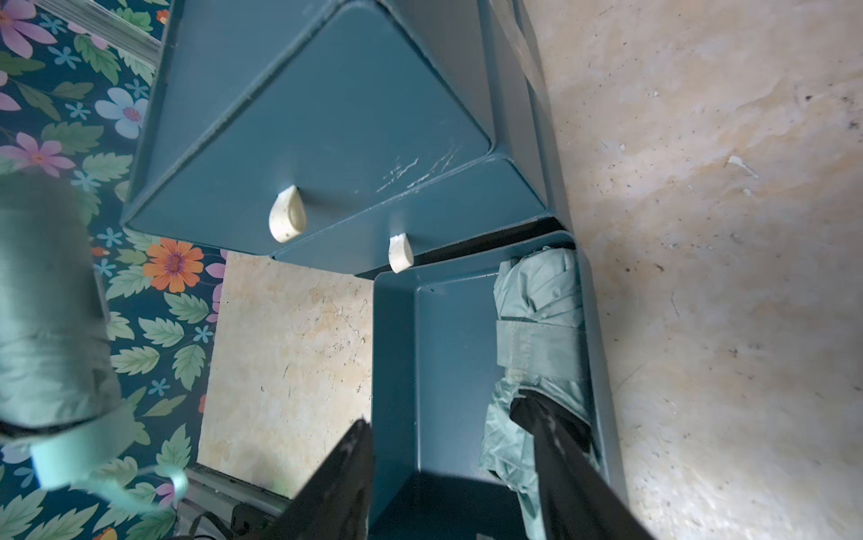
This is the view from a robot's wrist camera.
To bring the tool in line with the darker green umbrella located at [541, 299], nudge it right.
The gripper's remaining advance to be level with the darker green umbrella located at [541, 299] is 0.10 metres.
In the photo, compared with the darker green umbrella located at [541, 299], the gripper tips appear lower.
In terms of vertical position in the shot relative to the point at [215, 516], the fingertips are further up.
